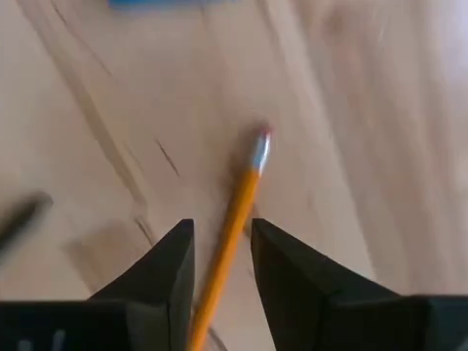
### Gripper pointing at the orange pencil @ 235,209 with under 28 mm of offset from its axis? (Y/N)
Y

### Approach-axis distance from fingertips to the orange pencil @ 235,209, please. In mm, please. Tell me briefly.
The along-axis distance from the fingertips to the orange pencil @ 235,209 works out to 35 mm.

